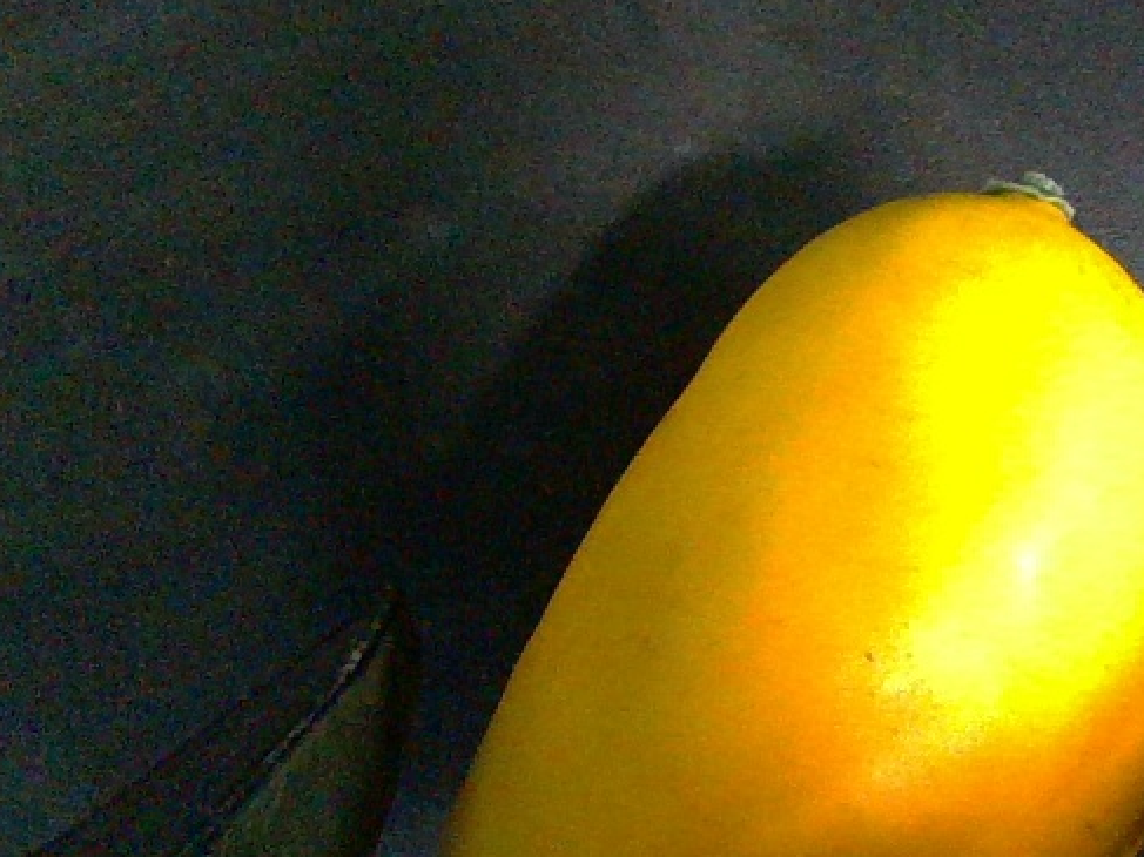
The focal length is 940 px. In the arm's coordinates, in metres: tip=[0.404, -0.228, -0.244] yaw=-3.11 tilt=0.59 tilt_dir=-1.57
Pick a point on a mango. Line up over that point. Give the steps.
Mango: pixel (891, 625)
Spot straight below the gripper: (776, 610)
Error right in the picture ~ 0.004 m
Error up in the picture ~ 0.004 m
Picture right, in the arm's axes = (cos(yaw), sin(yaw)) = (cos(-3.11), sin(-3.11)) = (-1.000, -0.032)
Picture up, in the arm's axes = (-sin(yaw), cos(yaw)) = (0.032, -1.000)
Move = error right * picture right + error up * picture up = 0.004 * (-1.000, -0.032) + 0.004 * (0.032, -1.000) = (-0.004, -0.004) m
Target = tip + move = (0.404, -0.228) + (-0.004, -0.004) = (0.400, -0.232) m
Distance to move = sqrt((-0.004)**2 + (-0.004)**2) = 0.006 m
Lined up before moving (within 0.02 m)? 0.006 < 0.02, so yes
